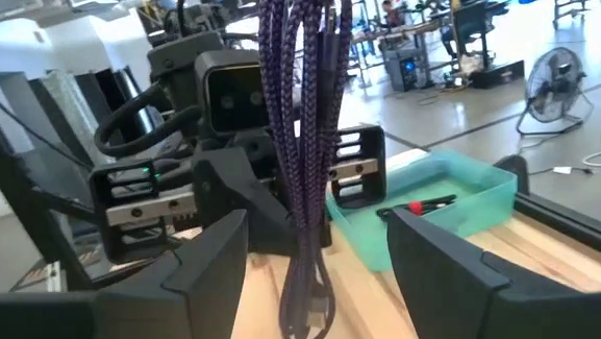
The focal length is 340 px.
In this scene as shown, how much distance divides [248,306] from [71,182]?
7.040ft

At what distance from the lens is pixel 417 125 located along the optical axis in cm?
362.8

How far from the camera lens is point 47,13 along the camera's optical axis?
4.35 metres

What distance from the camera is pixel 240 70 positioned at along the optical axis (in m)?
0.20

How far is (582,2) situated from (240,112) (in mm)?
5885

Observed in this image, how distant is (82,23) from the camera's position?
4720mm

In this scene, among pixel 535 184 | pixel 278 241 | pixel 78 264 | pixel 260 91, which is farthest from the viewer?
pixel 535 184

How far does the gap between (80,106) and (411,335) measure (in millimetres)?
5537

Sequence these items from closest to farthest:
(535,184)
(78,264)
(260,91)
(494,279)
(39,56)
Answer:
(494,279) < (260,91) < (78,264) < (535,184) < (39,56)

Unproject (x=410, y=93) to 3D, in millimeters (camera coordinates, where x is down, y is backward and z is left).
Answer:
(-1097, -4906, -1587)

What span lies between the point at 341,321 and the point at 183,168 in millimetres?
317

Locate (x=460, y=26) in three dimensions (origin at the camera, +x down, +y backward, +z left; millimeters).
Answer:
(-1790, -4257, -2009)

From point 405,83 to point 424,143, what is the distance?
220.1 cm

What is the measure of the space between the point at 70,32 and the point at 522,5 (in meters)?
6.23

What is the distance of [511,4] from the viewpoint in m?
4.44

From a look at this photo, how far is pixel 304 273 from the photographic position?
137 millimetres

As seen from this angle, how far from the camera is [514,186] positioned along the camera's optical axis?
0.49 m

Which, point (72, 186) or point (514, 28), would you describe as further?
point (514, 28)

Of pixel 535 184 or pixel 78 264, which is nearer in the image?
pixel 78 264

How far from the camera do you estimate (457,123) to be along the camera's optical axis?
11.017 feet

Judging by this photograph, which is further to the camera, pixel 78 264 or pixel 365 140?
pixel 78 264

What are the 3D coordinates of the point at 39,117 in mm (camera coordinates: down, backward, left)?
(-709, -4424, 3564)

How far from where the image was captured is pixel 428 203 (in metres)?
0.58
